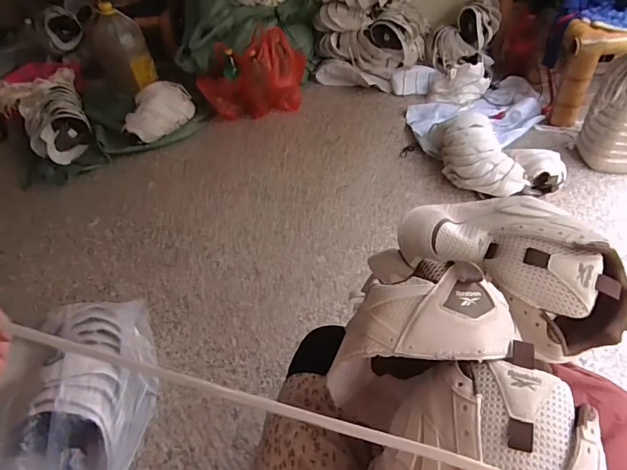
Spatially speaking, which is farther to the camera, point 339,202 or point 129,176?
point 129,176

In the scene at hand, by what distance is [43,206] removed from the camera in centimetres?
134.7

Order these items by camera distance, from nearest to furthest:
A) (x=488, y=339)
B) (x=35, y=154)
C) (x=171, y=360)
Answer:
1. (x=488, y=339)
2. (x=171, y=360)
3. (x=35, y=154)

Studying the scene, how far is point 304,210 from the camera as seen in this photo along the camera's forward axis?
1.280 meters

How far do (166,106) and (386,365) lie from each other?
1444 mm

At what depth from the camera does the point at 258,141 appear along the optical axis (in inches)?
61.53

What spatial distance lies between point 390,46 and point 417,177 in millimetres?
804

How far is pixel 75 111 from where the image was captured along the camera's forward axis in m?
1.554

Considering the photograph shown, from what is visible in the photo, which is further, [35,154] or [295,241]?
[35,154]

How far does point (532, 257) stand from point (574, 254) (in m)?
0.033

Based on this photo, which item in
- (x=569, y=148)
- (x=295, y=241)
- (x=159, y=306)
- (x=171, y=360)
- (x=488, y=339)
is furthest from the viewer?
(x=569, y=148)

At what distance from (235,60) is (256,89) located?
0.406 feet

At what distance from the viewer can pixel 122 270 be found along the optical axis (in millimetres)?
1142

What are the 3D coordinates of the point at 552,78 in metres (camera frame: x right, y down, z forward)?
(0.892, -0.583, 1.543)

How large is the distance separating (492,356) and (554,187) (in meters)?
1.023

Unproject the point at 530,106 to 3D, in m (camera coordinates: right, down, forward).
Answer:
(0.768, -0.457, 1.469)

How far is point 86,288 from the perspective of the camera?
110.1 cm

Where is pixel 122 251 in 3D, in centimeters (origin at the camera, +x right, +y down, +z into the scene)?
(-52.4, 4.6, 119.7)

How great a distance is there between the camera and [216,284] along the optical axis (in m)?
1.102

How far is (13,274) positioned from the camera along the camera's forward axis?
1130mm

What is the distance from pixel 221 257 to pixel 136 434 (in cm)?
48.6

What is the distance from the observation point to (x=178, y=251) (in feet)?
3.887

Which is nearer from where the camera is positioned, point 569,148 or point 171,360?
point 171,360
